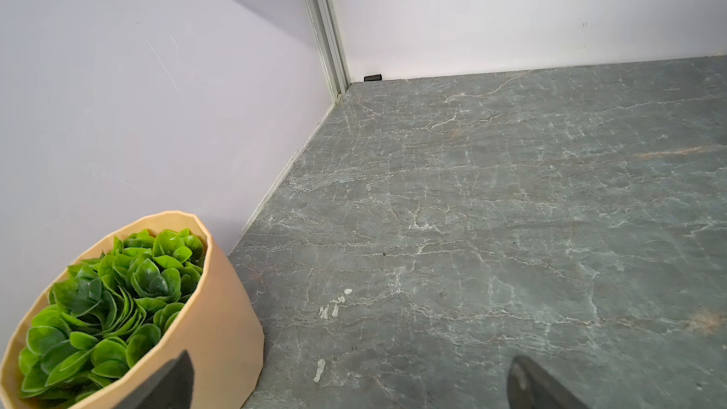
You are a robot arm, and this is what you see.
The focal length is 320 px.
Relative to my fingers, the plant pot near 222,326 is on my left.
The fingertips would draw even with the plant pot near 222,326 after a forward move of nine centimetres.
